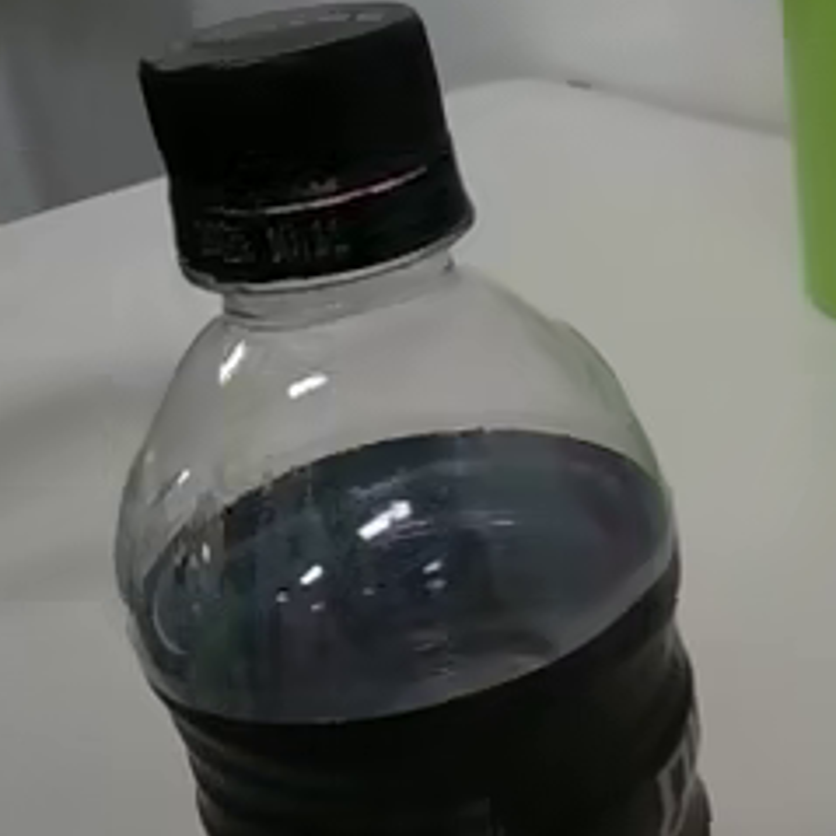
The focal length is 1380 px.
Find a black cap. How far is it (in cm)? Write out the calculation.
Location: (306, 134)
Edges: (171, 174), (443, 111)
Size in the image = sqrt((443 - 171)^2 + (174 - 111)^2) = 279 px
Real size ≈ 2.8 cm
Depth = focal length * real size / size in the image = 1380 * 2.8 / 279 = 13.8 cm
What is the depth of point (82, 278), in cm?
70.3
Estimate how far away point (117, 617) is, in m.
0.410
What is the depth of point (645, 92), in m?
0.819
